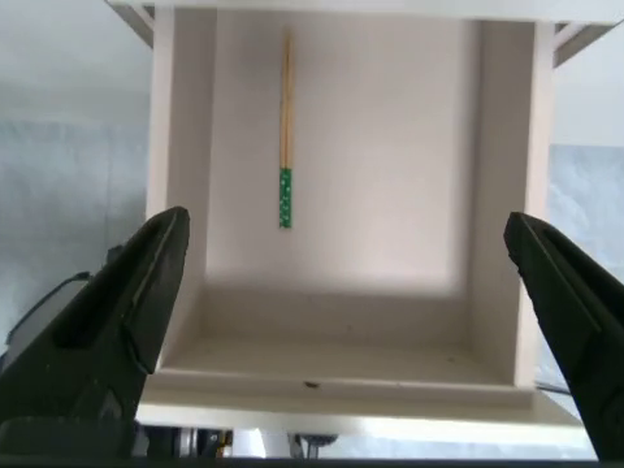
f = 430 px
Find the depth of the drawer @ (x=194, y=169). (in centimeters)

roughly 45.8 cm

Find which of the spot at pixel (x=55, y=66) and the chopsticks @ (x=284, y=130) lies farther from the camera.

the chopsticks @ (x=284, y=130)

Tell me the distance between the camera and the spot at pixel (x=118, y=203). (in centimeters)

roughly 88.4 cm

